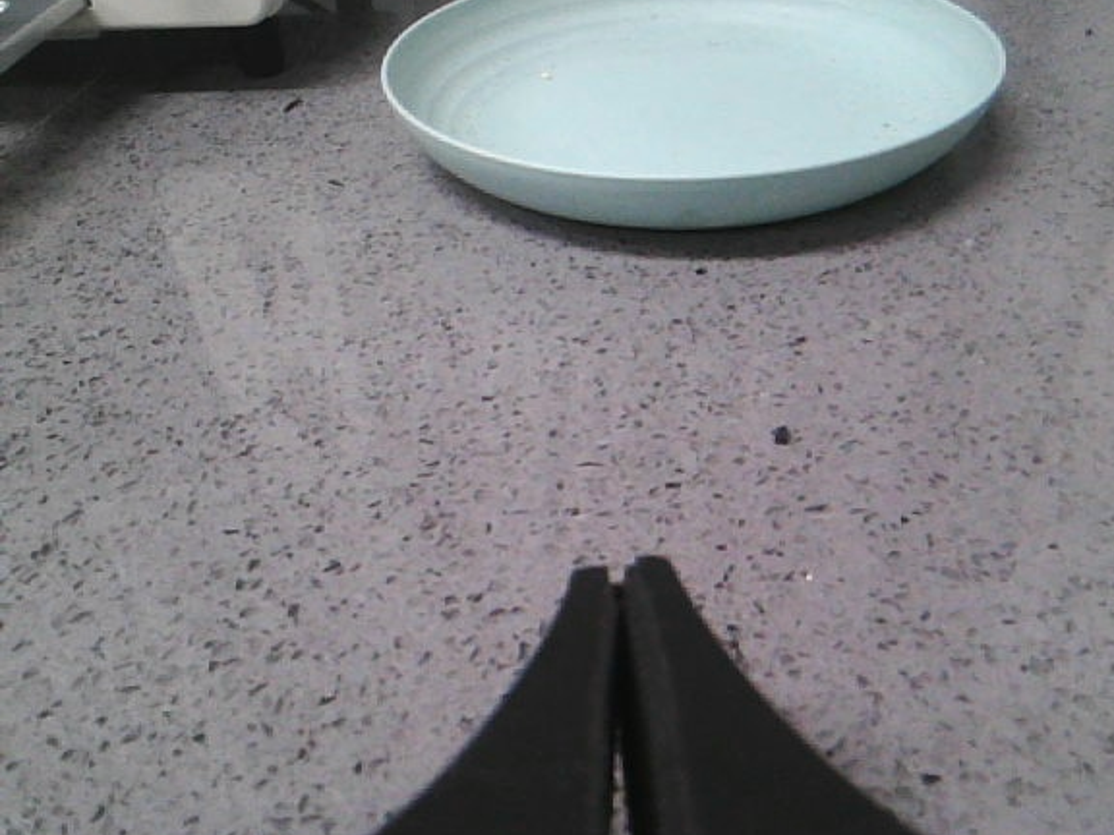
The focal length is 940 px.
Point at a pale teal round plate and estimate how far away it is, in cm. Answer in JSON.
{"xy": [697, 89], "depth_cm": 35.2}
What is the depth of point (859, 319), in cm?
23.6
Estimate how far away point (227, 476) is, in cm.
19.8
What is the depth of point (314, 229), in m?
0.28
